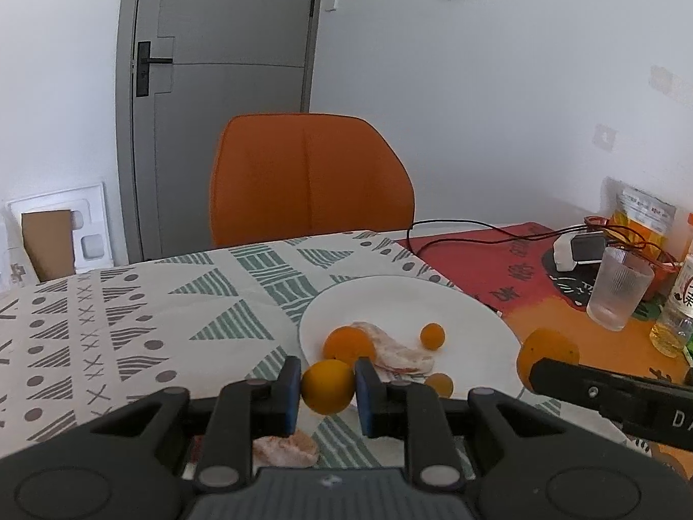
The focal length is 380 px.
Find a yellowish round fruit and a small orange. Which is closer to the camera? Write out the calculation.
Yellowish round fruit: pixel (326, 387), depth ≈ 13.0 cm
Small orange: pixel (346, 344), depth ≈ 30.2 cm
Compare the depths: 13.0 < 30.2
Closer to the camera: yellowish round fruit
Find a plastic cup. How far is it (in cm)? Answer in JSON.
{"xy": [625, 277], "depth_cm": 39.1}
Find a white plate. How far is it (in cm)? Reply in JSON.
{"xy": [479, 353], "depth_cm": 33.9}
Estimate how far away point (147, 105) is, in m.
1.304
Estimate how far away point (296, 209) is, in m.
0.795
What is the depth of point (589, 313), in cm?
45.9
